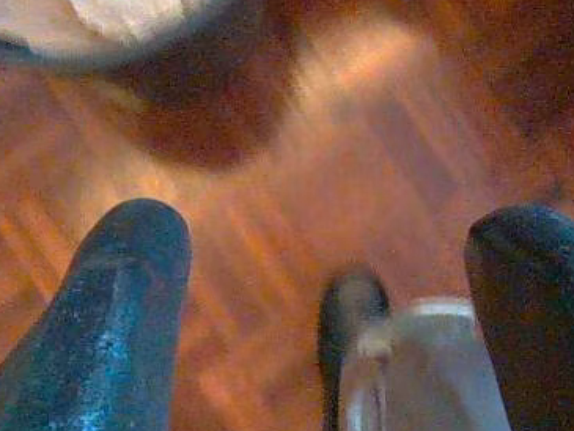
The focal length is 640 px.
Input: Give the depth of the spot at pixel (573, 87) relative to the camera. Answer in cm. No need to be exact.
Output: 65 cm
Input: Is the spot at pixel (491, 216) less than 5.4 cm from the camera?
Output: no
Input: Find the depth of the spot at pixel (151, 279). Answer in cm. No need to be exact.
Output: 8 cm
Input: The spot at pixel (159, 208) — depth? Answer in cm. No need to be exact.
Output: 10 cm
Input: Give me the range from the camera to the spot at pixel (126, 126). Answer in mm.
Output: 655 mm
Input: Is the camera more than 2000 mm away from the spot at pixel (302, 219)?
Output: no
